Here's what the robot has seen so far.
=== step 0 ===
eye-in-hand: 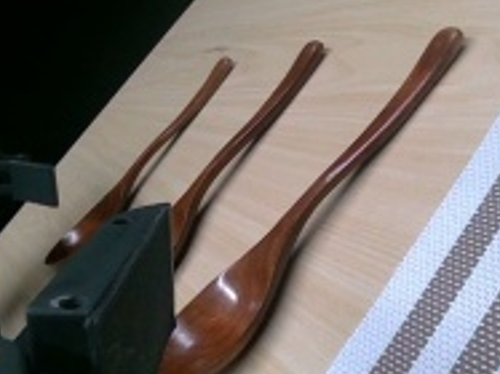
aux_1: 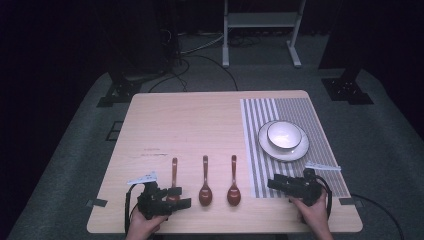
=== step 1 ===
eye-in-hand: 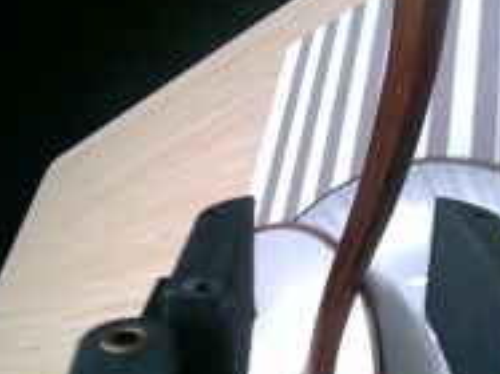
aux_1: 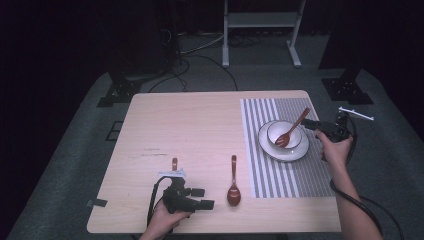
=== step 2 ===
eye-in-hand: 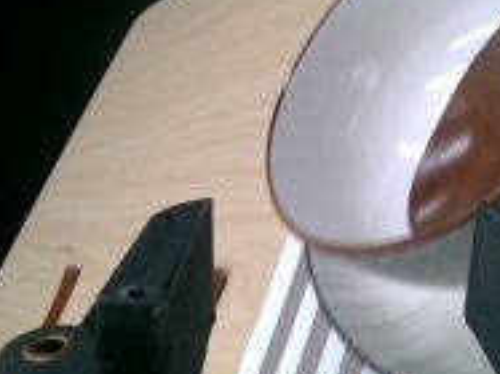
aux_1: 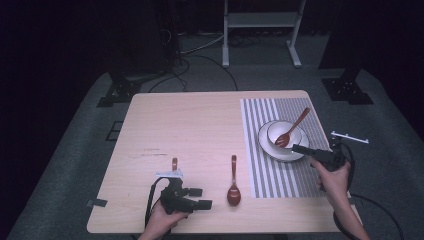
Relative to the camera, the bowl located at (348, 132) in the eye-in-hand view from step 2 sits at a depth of 194 millimetres.
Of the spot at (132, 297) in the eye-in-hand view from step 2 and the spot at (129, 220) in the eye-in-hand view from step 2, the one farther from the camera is the spot at (129, 220) in the eye-in-hand view from step 2.
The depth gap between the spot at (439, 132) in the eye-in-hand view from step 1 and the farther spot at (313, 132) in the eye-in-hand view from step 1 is 77 millimetres.
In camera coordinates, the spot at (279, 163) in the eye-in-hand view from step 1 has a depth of 341 millimetres.
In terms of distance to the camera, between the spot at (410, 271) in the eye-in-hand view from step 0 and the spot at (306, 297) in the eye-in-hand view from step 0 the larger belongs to the spot at (306, 297) in the eye-in-hand view from step 0.
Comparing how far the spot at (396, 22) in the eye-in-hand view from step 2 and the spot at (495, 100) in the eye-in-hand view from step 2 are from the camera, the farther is the spot at (396, 22) in the eye-in-hand view from step 2.
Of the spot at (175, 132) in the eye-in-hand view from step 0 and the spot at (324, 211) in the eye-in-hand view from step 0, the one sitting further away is the spot at (175, 132) in the eye-in-hand view from step 0.
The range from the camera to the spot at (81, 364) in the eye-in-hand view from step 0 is 71 millimetres.
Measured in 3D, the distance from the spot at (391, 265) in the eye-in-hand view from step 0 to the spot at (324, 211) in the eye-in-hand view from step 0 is 49 millimetres.
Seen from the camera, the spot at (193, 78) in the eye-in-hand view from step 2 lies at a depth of 497 millimetres.
